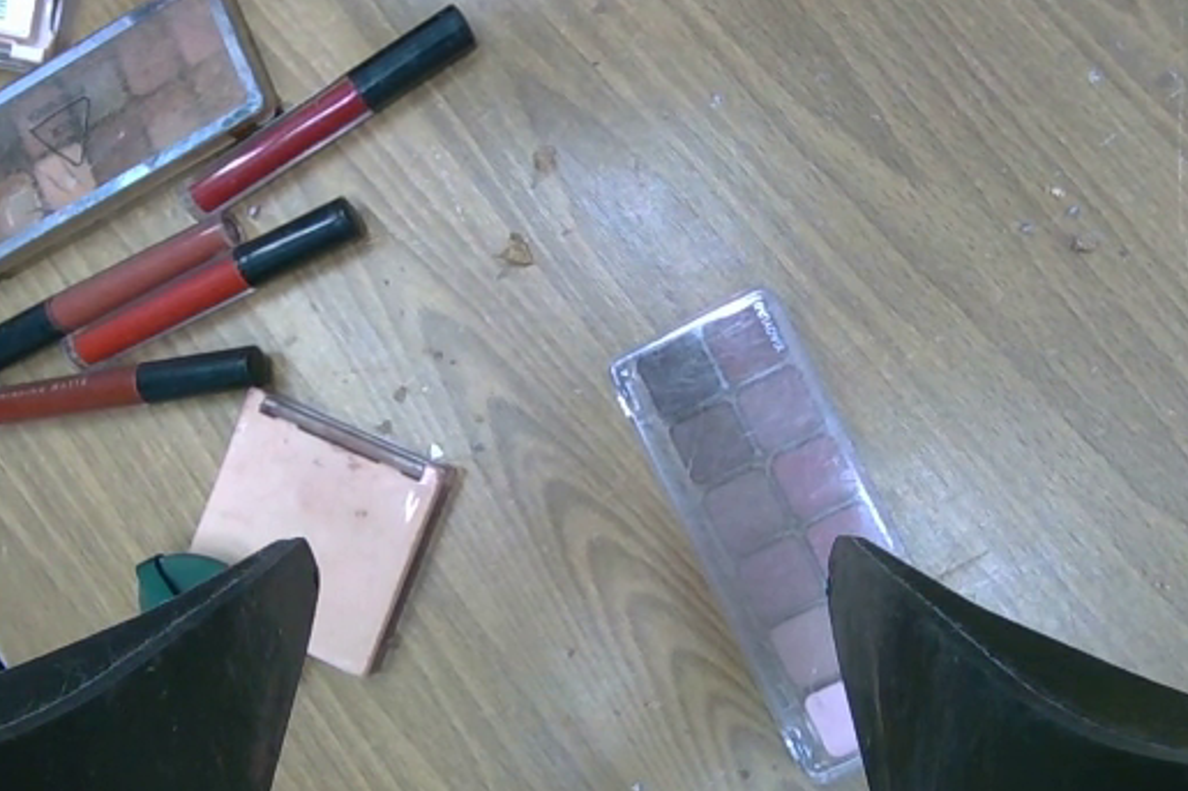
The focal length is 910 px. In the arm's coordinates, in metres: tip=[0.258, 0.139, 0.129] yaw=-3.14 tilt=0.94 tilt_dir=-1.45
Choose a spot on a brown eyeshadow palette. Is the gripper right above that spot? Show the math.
Brown eyeshadow palette: pixel (743, 434)
Going straight down, the gripper lands at: (644, 532)
Error right in the image ≈ 0.029 m
Error up in the image ≈ 0.028 m
Image right, in the arm's axes = (cos(yaw), sin(yaw)) = (cos(-3.14), sin(-3.14)) = (-1.000, -0.002)
Image up, in the arm's axes = (-sin(yaw), cos(yaw)) = (0.002, -1.000)
Move = error right * image right + error up * image up = 0.029 * (-1.000, -0.002) + 0.028 * (0.002, -1.000) = (-0.029, -0.028) m
Goal = tip + move = (0.258, 0.139) + (-0.029, -0.028) = (0.229, 0.111) m
Length of the move = sqrt((-0.029)^2 + (-0.028)^2) = 0.040 m
Lined up (within 0.02 m)? 0.040 >= 0.02, so no
